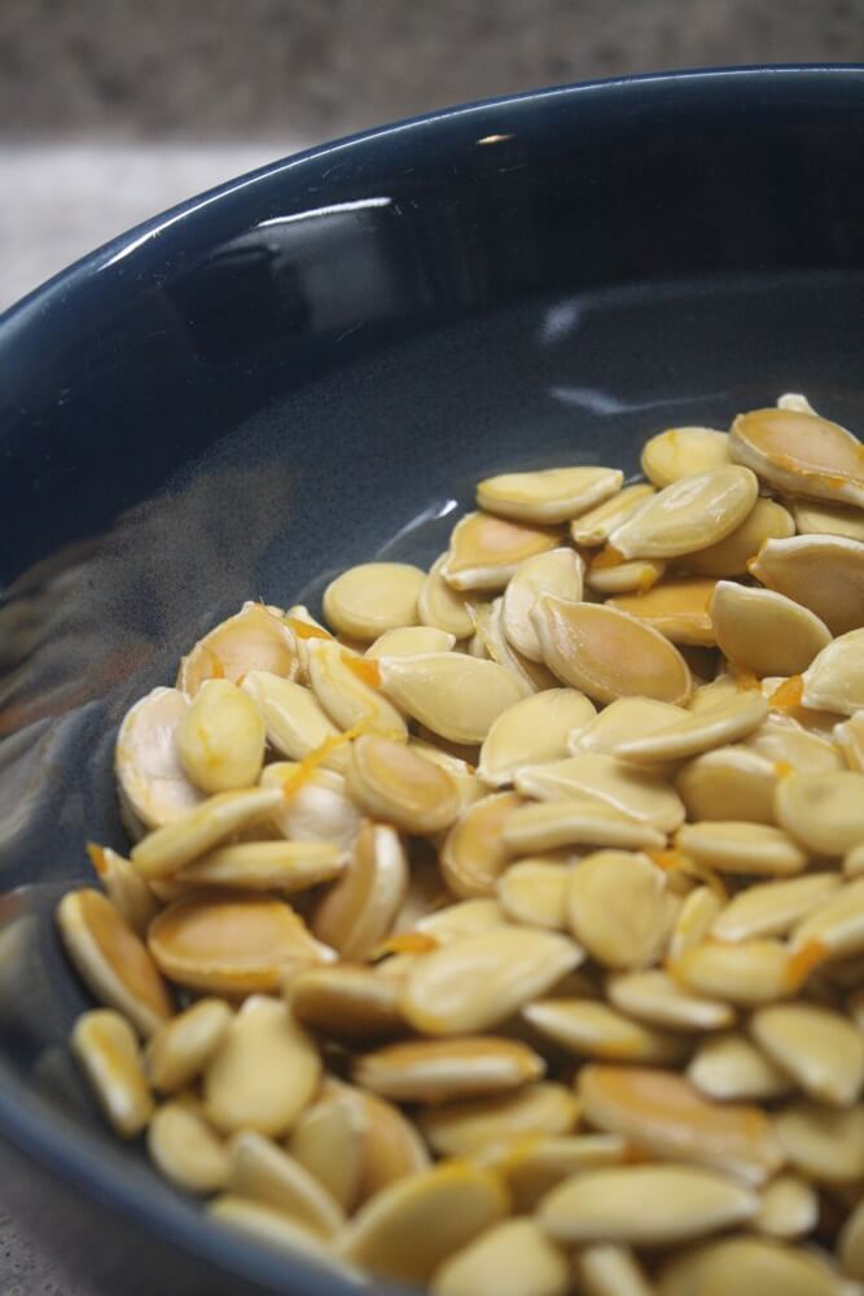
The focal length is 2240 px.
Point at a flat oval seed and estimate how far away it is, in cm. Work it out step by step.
Position in the image: (647, 1204)
Opposite edges: (540, 1212), (758, 1199)
Span in pixels = √((758 − 540)² + (1212 − 1199)²) = 218 px
True span ≈ 1.8 cm
Depth = focal length × true span / span in pixels = 2240 × 1.8 / 218 = 18.5 cm
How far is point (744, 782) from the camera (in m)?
0.23
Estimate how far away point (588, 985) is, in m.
0.21
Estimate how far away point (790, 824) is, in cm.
21.8
